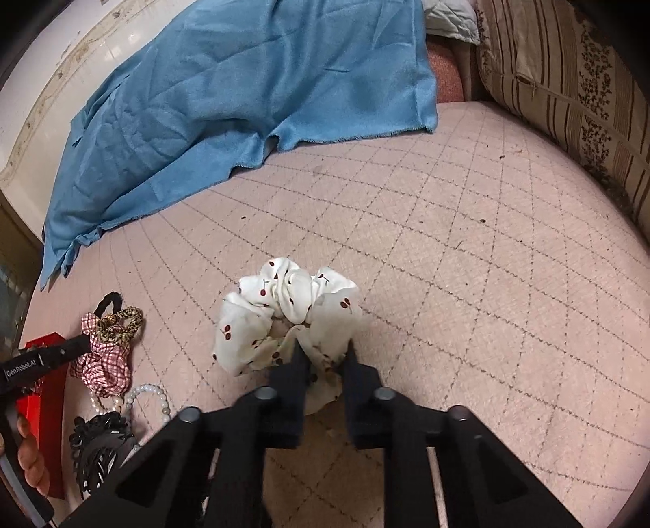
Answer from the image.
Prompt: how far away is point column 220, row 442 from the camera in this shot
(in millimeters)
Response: 63 millimeters.

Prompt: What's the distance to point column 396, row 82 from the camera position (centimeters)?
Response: 24.5 centimeters.

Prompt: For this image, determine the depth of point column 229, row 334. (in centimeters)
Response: 12.6 centimeters.

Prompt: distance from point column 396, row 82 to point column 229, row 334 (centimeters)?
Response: 35.4 centimeters.

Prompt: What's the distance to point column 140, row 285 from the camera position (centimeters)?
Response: 22.3 centimeters.

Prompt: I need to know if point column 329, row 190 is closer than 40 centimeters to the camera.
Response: Yes.

